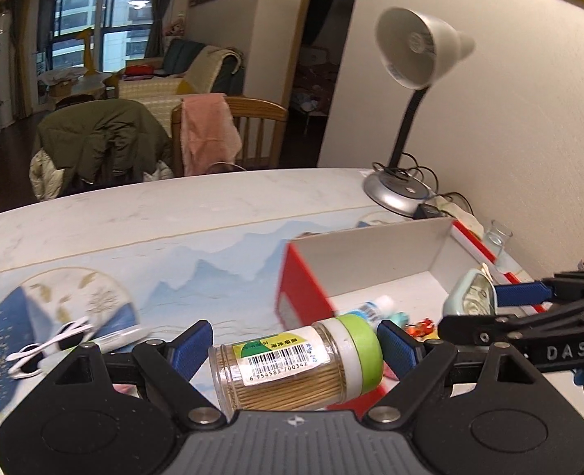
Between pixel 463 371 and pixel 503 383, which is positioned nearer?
pixel 503 383

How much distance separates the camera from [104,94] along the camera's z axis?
8.180ft

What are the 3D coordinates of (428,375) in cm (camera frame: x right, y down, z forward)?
(3.8, 3.8, 7.3)

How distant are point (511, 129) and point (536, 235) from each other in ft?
0.87

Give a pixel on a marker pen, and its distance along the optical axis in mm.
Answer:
(121, 337), 281 mm

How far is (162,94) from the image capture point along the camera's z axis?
7.167 feet

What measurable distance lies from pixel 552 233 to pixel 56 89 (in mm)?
3655

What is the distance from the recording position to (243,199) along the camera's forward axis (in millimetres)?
558

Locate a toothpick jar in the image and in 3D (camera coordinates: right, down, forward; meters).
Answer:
(293,367), at (0.001, 0.054, 0.120)

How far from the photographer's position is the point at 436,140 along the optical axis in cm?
78.3

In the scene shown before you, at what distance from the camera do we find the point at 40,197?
921 millimetres

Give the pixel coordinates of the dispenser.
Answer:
(469, 298)

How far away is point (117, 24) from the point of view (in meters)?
3.12

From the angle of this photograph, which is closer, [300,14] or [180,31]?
[300,14]

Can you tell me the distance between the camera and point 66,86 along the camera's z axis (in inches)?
86.75

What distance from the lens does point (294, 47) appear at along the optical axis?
6.100 ft

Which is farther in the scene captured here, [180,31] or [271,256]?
[180,31]

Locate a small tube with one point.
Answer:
(374,306)

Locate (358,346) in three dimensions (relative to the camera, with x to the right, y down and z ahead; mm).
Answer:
(29, 47, 126)

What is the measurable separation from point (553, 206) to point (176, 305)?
772mm

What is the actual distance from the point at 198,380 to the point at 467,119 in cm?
83.0
